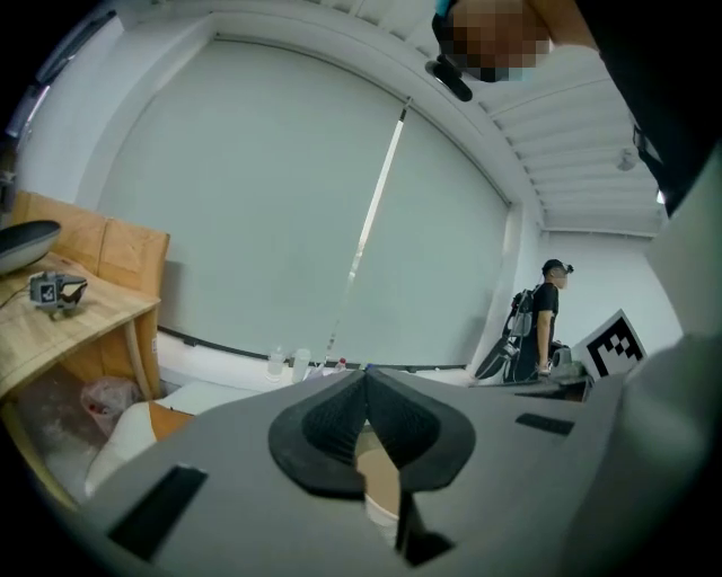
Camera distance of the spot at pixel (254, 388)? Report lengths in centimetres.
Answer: 70.8
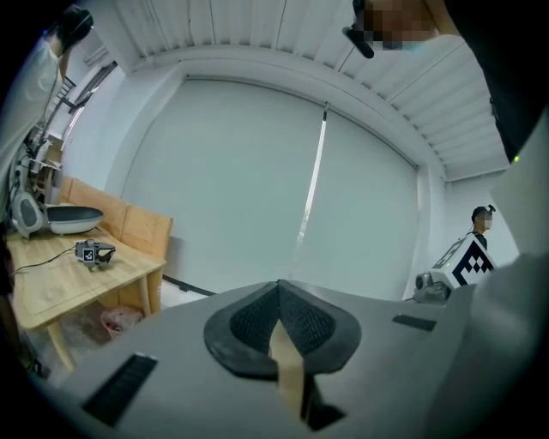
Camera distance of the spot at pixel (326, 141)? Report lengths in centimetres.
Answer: 112.2
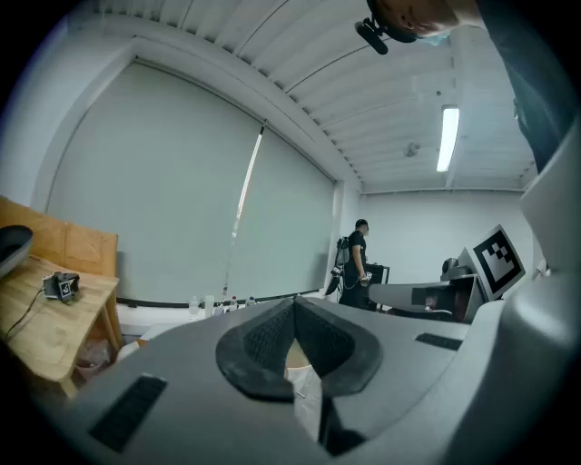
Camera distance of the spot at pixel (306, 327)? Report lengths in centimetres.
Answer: 8.0
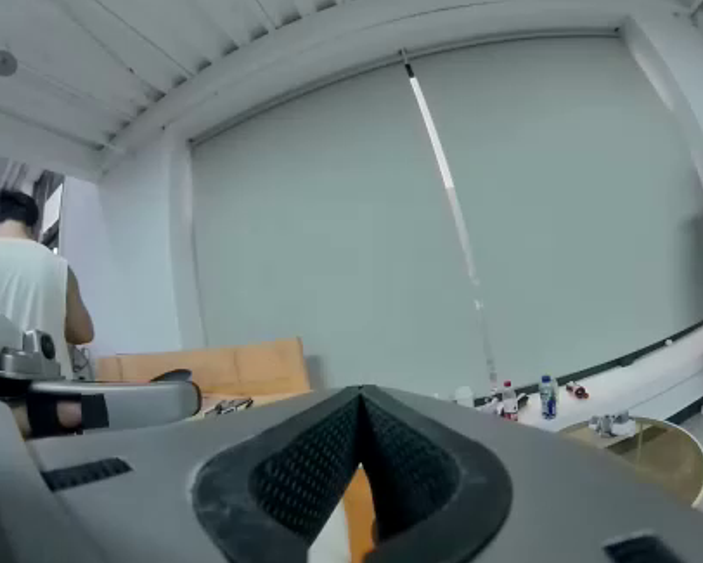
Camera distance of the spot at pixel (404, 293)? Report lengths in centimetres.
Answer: 136.4
